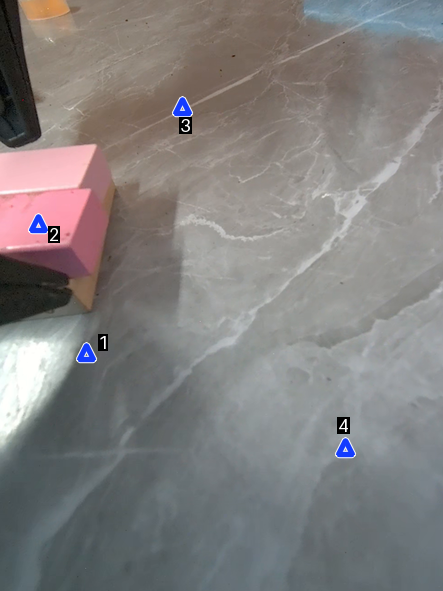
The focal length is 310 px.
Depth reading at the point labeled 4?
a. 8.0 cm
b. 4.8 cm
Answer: a
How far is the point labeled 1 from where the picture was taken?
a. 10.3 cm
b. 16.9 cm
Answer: a
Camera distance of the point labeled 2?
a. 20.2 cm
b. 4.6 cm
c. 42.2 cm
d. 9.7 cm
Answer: d
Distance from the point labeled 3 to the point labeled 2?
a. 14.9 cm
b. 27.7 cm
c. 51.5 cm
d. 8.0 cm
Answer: a
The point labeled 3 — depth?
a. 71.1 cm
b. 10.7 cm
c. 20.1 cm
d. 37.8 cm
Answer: c
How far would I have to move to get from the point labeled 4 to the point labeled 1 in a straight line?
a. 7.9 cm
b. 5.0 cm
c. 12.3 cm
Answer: a
